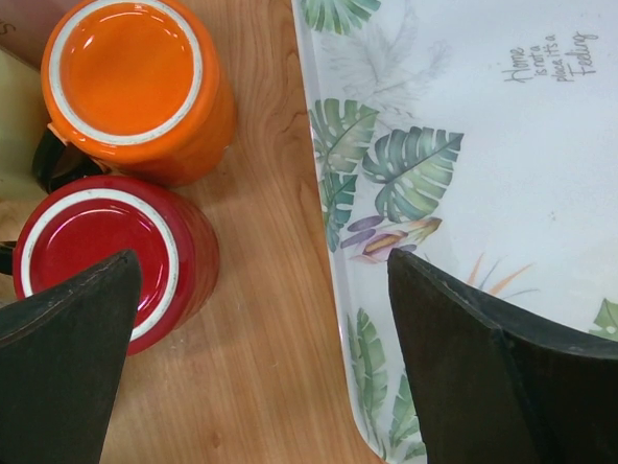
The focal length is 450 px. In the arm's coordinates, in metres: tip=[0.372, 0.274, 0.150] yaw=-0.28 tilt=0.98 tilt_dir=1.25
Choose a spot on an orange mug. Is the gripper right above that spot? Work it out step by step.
Orange mug: pixel (136, 87)
Going straight down, the gripper lands at: (245, 260)
Error right in the image ≈ -0.050 m
Error up in the image ≈ 0.079 m
Image right, in the arm's axes = (cos(yaw), sin(yaw)) = (cos(-0.28), sin(-0.28)) = (0.961, -0.276)
Image up, in the arm's axes = (-sin(yaw), cos(yaw)) = (0.276, 0.961)
Move = error right × image right + error up × image up = -0.050 × (0.961, -0.276) + 0.079 × (0.276, 0.961) = (-0.026, 0.090) m
Target = tip + move = (0.372, 0.274) + (-0.026, 0.090) = (0.346, 0.364) m
Length of the move = √((-0.026)² + 0.090²) = 0.094 m
Lined up (within 0.02 m)? 0.094 ≥ 0.02, so no
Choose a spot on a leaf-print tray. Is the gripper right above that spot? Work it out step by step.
Leaf-print tray: pixel (508, 79)
Going straight down, the gripper lands at: (245, 260)
Error right in the image ≈ 0.166 m
Error up in the image ≈ 0.111 m
Image right, in the arm's axes = (cos(yaw), sin(yaw)) = (cos(-0.28), sin(-0.28)) = (0.961, -0.276)
Image up, in the arm's axes = (-sin(yaw), cos(yaw)) = (0.276, 0.961)
Move = error right × image right + error up × image up = 0.166 × (0.961, -0.276) + 0.111 × (0.276, 0.961) = (0.190, 0.061) m
Target = tip + move = (0.372, 0.274) + (0.190, 0.061) = (0.562, 0.335) m
Length of the move = √(0.190² + 0.061²) = 0.200 m
Lined up (within 0.02 m)? 0.200 ≥ 0.02, so no
